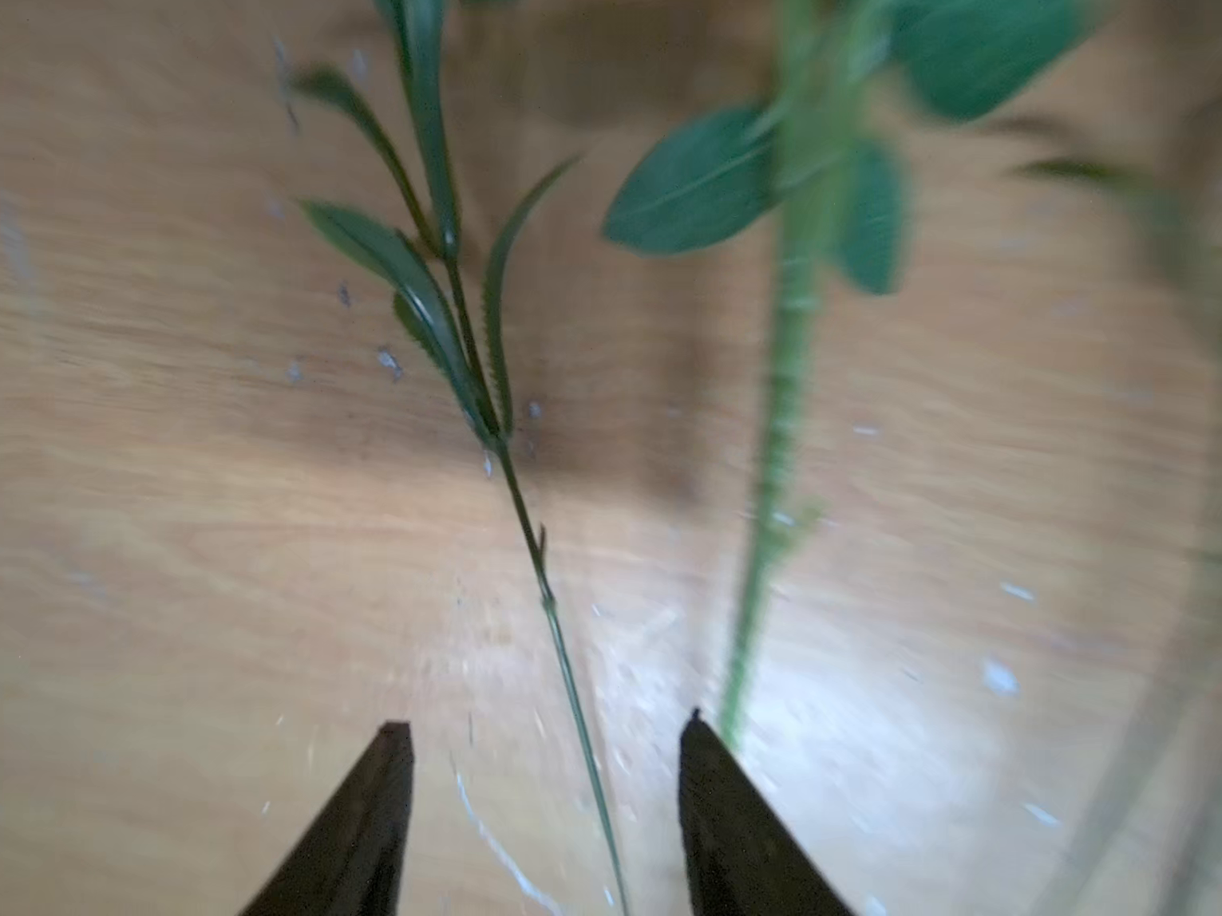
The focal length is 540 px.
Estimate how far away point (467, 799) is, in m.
0.155
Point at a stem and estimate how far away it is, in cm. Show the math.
Location: (533, 545)
Edges: (506, 446), (621, 870)
Size in the image = √((621 − 506)² + (870 − 446)²) = 439 px
Physical size ≈ 11.9 cm
Depth = focal length × physical size ÷ size in the image = 540 × 11.9 ÷ 439 = 14.6 cm
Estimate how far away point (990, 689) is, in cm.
13.1
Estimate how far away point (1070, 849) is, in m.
0.137
